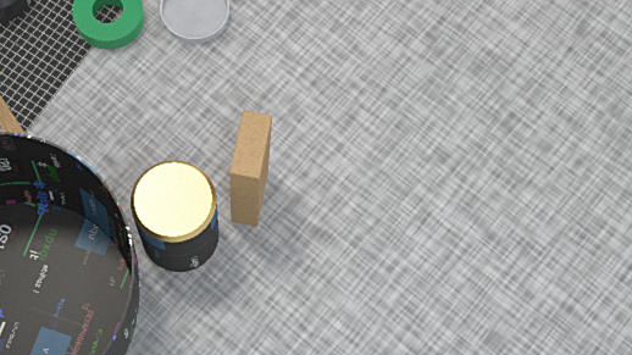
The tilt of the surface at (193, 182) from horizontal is 0 degrees.
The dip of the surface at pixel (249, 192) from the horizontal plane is 90 degrees.
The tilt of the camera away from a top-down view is 20 degrees.
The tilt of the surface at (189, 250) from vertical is 0 degrees.
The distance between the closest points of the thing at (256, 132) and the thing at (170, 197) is 1.3 centimeters.
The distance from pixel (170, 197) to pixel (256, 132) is 9.3 centimeters.
